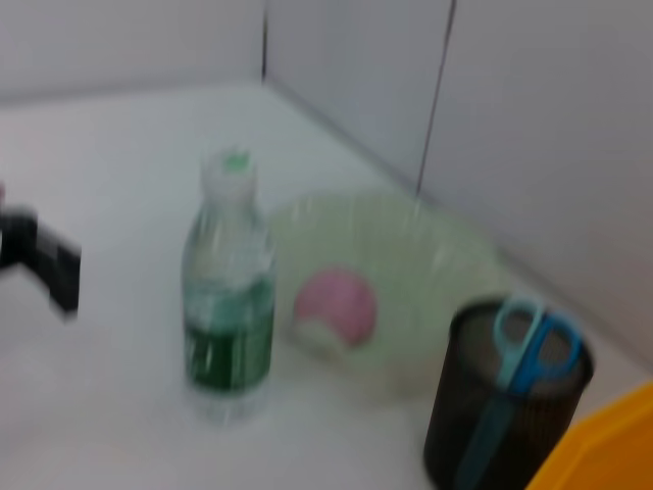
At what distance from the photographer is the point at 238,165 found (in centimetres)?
35.2

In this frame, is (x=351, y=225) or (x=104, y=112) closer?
(x=351, y=225)

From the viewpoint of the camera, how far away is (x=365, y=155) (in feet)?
2.59

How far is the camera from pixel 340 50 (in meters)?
0.80

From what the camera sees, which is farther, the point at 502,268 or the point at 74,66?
the point at 74,66

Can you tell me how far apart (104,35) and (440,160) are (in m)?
0.50

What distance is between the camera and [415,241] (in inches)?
22.98

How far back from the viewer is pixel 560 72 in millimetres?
524

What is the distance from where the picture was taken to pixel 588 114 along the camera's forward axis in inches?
20.17

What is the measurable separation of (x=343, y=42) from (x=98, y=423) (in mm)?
552

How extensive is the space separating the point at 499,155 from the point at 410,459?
1.049ft

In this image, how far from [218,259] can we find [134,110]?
558mm

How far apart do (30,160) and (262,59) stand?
412mm

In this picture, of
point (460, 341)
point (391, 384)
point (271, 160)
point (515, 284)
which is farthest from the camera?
point (271, 160)

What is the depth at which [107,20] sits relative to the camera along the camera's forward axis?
0.84 meters

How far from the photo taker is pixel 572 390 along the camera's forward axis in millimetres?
335

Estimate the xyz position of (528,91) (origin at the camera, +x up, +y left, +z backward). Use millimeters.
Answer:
(139, -174, -557)

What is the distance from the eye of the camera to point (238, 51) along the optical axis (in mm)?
958

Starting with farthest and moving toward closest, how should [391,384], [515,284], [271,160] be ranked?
[271,160], [515,284], [391,384]

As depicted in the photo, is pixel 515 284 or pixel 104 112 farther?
pixel 104 112

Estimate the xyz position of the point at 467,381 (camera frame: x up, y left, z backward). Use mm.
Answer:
(-75, -75, -345)

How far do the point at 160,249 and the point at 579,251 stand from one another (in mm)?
383

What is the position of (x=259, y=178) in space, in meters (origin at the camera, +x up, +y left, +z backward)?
(0.080, 0.086, -0.719)
